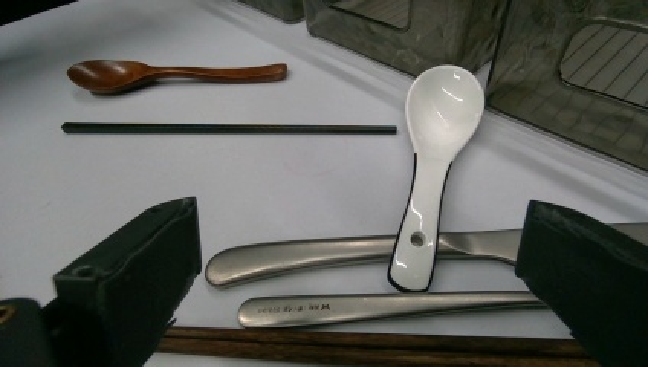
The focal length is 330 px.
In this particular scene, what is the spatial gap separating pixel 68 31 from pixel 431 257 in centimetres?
47.0

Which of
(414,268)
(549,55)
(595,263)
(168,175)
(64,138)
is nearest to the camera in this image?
(595,263)

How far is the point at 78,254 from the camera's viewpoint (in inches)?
6.67

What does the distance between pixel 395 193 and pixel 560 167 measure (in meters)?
0.08

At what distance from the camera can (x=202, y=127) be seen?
223mm

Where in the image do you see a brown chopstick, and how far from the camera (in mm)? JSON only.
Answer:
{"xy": [366, 344], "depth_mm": 119}

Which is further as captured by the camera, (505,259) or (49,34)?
(49,34)

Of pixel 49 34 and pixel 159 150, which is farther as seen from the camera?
pixel 49 34

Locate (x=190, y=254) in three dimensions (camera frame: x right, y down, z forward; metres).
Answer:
(-0.031, 0.017, 0.078)

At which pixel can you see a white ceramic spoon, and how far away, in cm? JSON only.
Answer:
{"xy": [434, 153], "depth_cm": 16.5}

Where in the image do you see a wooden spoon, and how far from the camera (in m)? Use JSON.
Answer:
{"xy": [153, 74], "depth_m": 0.263}

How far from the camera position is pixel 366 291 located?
0.14m

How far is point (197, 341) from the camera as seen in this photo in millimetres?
128

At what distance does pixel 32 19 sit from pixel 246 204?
1.566 ft

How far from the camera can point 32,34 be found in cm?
38.9

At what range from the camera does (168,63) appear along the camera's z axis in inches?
11.65

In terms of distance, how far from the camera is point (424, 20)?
19.4 cm

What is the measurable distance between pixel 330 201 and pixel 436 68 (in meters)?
0.10

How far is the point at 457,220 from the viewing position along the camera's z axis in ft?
0.50

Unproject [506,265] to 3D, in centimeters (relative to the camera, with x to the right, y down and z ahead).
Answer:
(7.5, 3.3, 13.5)
